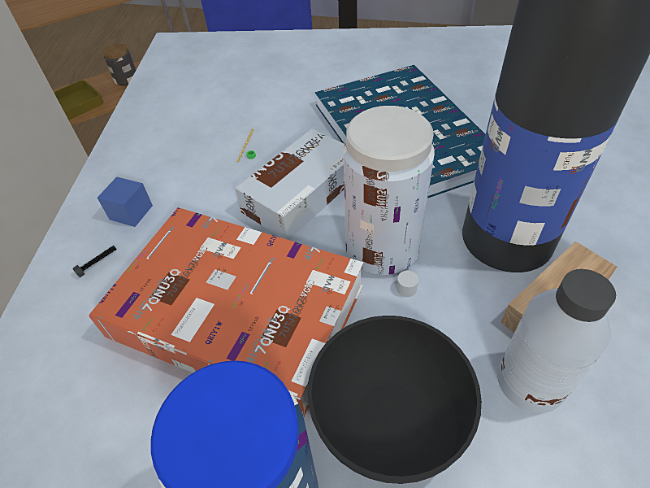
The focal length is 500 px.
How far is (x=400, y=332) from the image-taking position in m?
0.390

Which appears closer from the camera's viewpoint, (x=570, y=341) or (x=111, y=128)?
(x=570, y=341)

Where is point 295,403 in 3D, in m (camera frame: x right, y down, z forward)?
(-0.016, 0.087, 0.269)

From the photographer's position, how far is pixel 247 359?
14.89 inches

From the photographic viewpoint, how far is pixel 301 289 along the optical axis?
41.7 centimetres

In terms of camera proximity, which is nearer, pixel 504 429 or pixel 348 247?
pixel 504 429

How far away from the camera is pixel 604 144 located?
36.0cm

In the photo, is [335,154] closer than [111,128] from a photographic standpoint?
Yes

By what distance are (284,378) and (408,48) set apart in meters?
0.551

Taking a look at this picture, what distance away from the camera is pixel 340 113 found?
601 mm

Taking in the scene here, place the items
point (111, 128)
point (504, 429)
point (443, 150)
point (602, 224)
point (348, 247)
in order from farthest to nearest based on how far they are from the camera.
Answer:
point (111, 128) → point (443, 150) → point (602, 224) → point (348, 247) → point (504, 429)

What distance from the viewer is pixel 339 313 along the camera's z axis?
400 mm

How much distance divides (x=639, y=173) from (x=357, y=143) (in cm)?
36.0

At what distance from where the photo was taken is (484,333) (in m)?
0.422

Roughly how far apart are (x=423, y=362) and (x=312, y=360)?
0.291ft

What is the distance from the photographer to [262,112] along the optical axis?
0.643 metres

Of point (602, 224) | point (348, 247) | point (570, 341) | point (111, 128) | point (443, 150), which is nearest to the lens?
point (570, 341)

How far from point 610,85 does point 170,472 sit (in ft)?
1.102

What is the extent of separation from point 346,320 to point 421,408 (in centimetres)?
9.9

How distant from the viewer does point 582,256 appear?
43.4 cm

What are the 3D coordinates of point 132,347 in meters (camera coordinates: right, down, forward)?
(-0.167, 0.090, 0.429)

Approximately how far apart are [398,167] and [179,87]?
0.446 m

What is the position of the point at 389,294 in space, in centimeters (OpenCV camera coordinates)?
(5.9, 4.6, 45.3)
